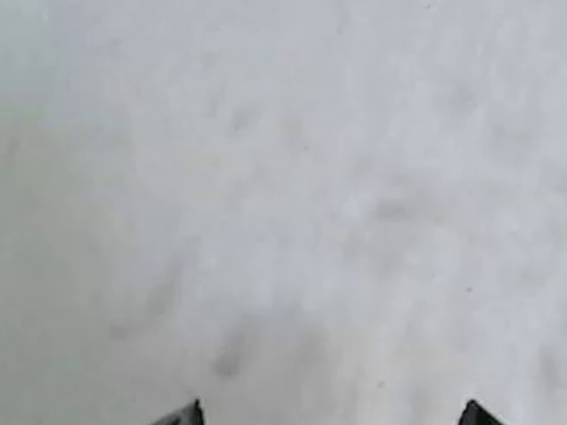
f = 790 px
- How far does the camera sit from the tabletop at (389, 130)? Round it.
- 0.17 m or so.
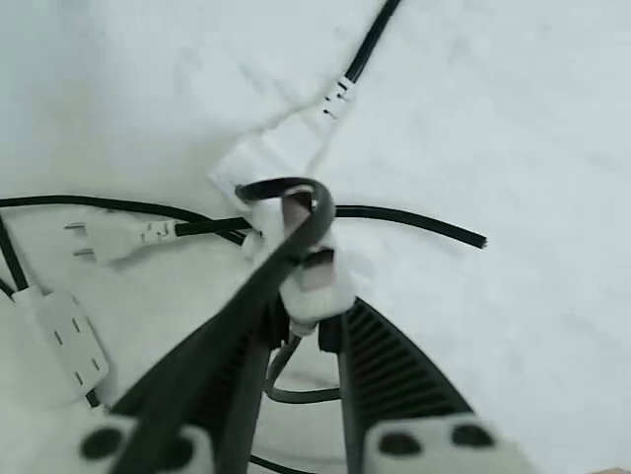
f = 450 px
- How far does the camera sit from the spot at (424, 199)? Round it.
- 0.18 m or so.
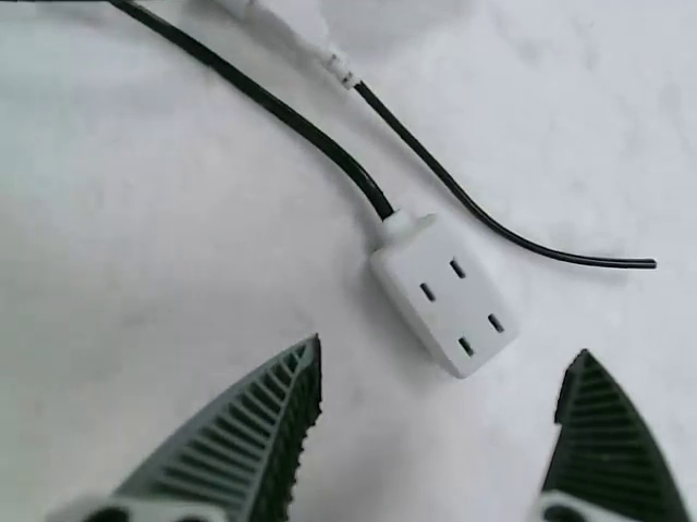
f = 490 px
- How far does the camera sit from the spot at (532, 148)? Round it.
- 0.17 m or so.
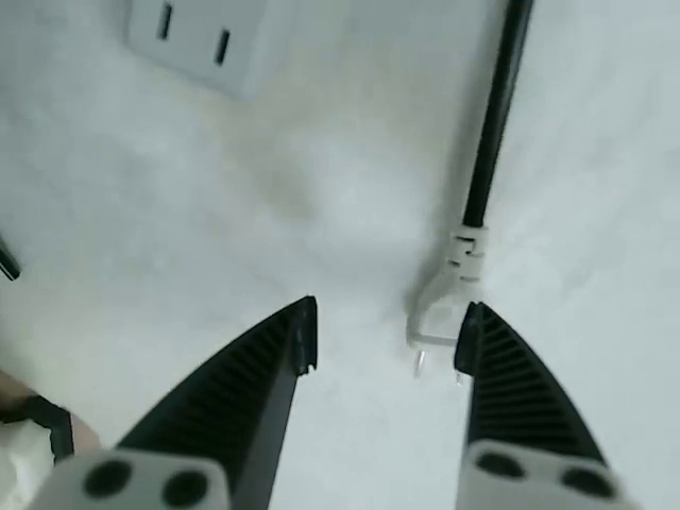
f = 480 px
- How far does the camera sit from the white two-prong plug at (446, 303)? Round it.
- 0.15 m or so.
